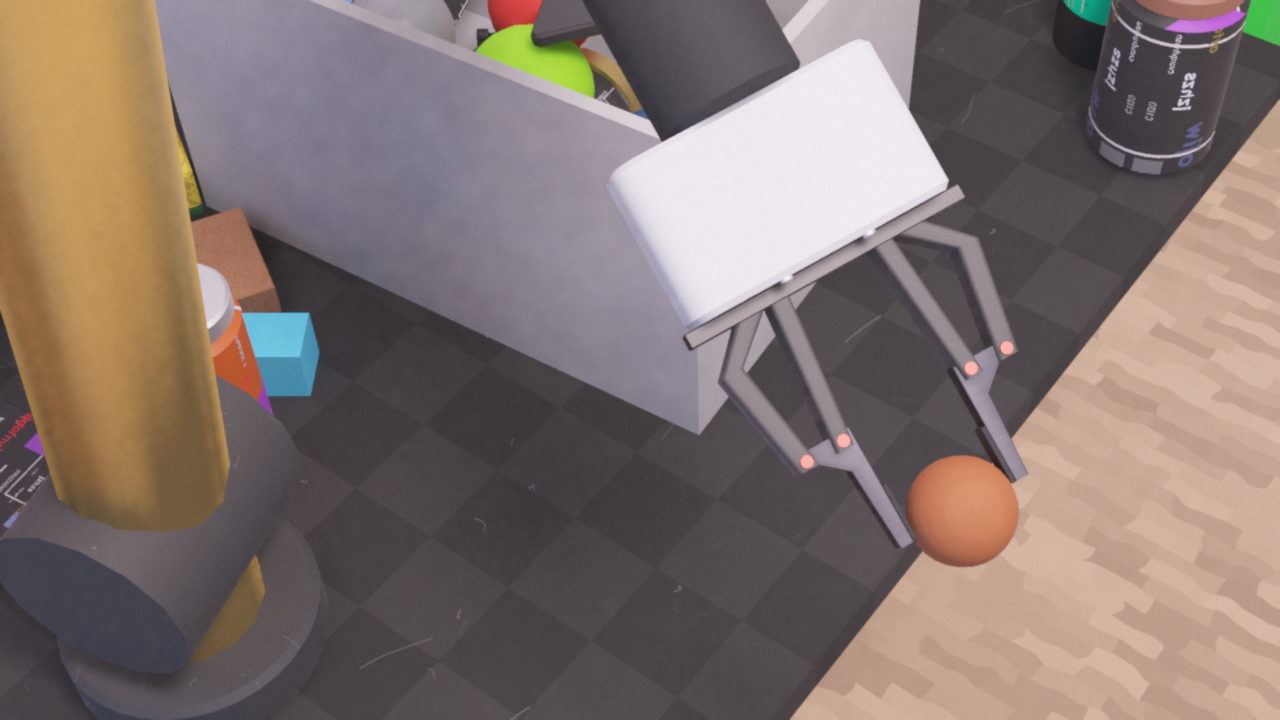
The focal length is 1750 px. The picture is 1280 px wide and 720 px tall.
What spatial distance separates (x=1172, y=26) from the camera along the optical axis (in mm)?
1052

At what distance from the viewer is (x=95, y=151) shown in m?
0.61

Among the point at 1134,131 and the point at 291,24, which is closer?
the point at 291,24

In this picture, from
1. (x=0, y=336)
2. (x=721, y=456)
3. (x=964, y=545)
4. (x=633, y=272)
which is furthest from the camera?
(x=0, y=336)

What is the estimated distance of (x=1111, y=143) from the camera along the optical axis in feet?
3.73

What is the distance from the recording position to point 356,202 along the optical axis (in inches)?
41.42

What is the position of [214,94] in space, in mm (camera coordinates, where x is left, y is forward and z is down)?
(257, 1059, -160)

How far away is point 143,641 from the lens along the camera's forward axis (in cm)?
82.9

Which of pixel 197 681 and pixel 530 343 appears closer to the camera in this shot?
pixel 197 681

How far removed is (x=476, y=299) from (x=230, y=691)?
0.945ft

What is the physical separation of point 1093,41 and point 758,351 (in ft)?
1.16

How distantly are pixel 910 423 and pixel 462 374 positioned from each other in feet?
0.88

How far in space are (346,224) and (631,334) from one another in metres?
0.21

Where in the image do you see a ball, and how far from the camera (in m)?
[962,511], 0.604 m

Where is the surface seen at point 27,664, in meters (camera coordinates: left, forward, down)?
(0.325, 0.931, 0.162)

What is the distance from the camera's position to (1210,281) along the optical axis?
2.24 metres

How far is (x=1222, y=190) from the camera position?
7.691 ft

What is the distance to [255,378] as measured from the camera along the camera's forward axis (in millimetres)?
968
